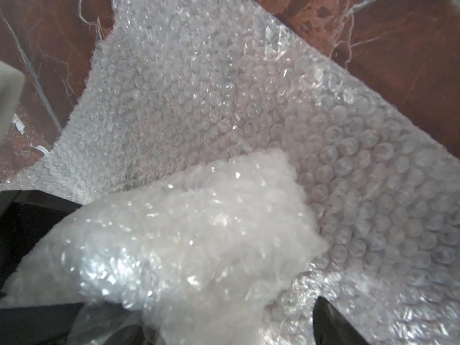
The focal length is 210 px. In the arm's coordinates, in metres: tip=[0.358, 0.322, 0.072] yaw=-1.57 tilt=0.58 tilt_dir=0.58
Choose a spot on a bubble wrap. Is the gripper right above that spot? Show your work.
Bubble wrap: pixel (207, 85)
Going straight down, the gripper lands at: (263, 262)
Offset right in the picture ≈ -0.044 m
Offset up in the picture ≈ 0.125 m
Picture right, in the arm's axes = (cos(yaw), sin(yaw)) = (cos(-1.57), sin(-1.57)) = (0.001, -1.000)
Picture up, in the arm's axes = (-sin(yaw), cos(yaw)) = (1.000, 0.001)
Move = offset right × picture right + offset up × picture up = -0.044 × (0.001, -1.000) + 0.125 × (1.000, 0.001) = (0.125, 0.044) m
Target = tip + move = (0.358, 0.322) + (0.125, 0.044) = (0.483, 0.366) m
Length of the move = √(0.125² + 0.044²) = 0.133 m
Lined up (within 0.02 m)? 0.133 ≥ 0.02, so no
